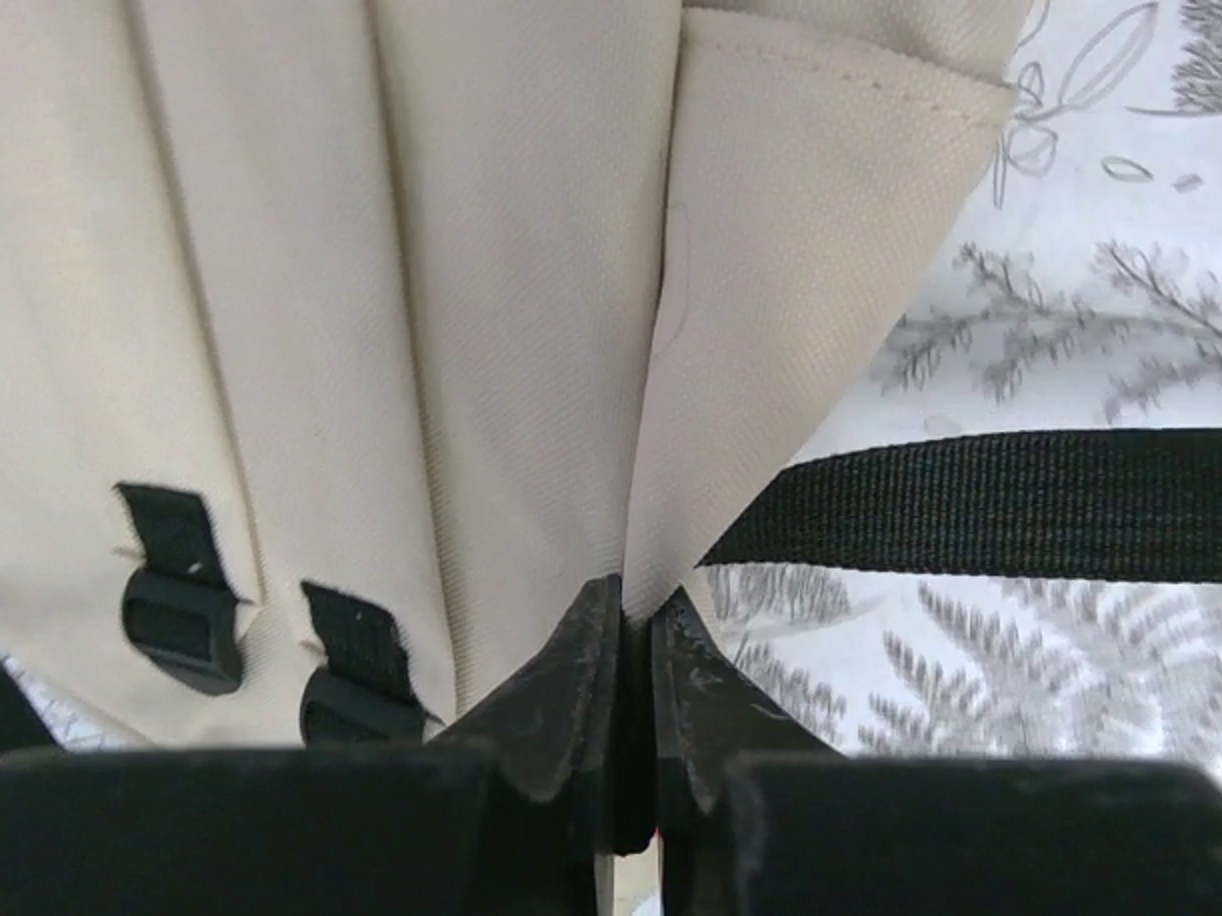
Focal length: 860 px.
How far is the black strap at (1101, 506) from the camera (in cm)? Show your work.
Real size ≈ 2.7 cm
Endpoints: (1101, 431), (1101, 579)
Size in the image = 579 - 431 = 148 px
Distance from the camera = focal length × real size / size in the image = 860 × 2.7 / 148 = 15.7 cm
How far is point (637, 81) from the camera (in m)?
0.137
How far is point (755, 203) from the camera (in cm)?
13.4
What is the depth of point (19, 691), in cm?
37.2
